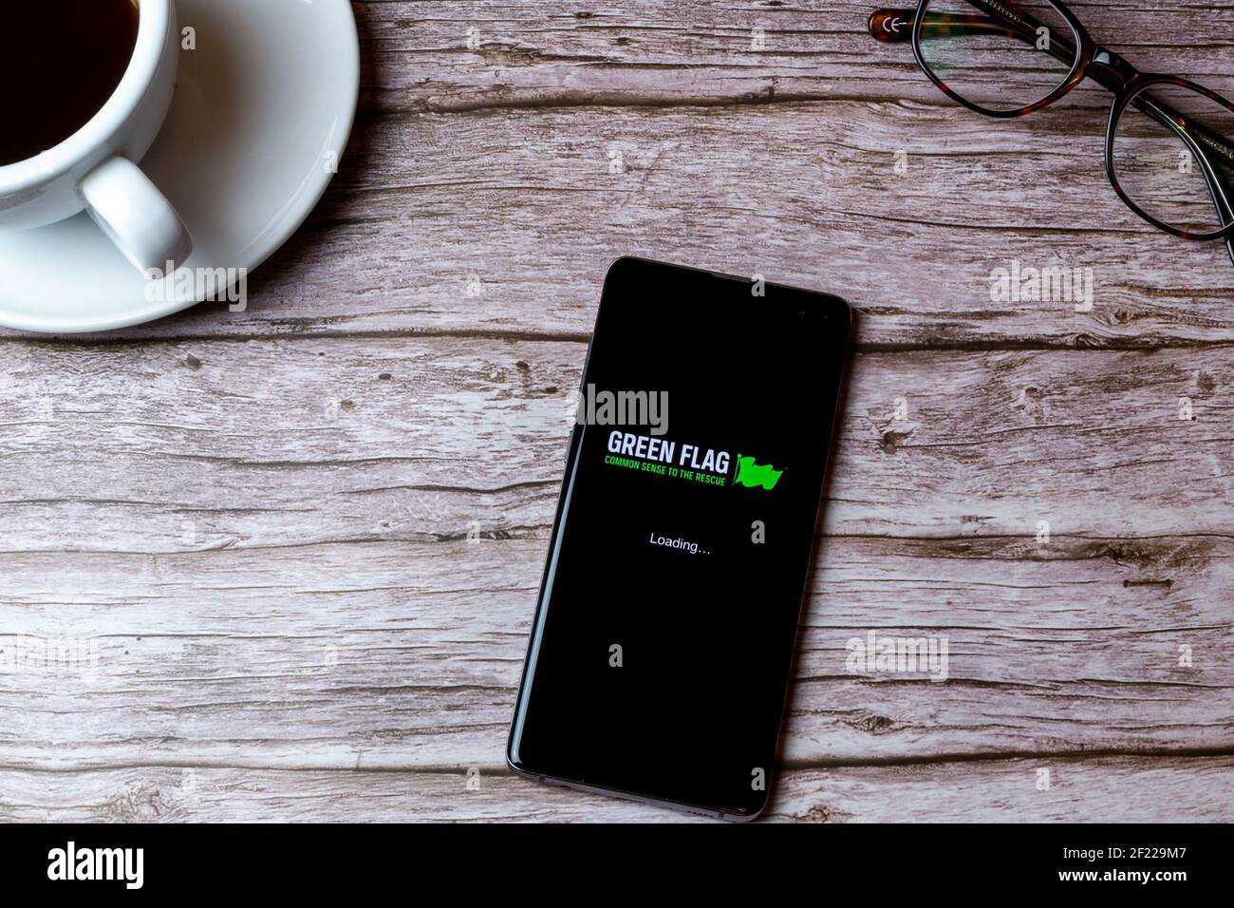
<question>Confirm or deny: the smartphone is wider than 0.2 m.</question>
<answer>no</answer>
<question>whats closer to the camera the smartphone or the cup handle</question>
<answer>the cup handle</answer>
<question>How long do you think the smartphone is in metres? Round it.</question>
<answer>0.16 m</answer>
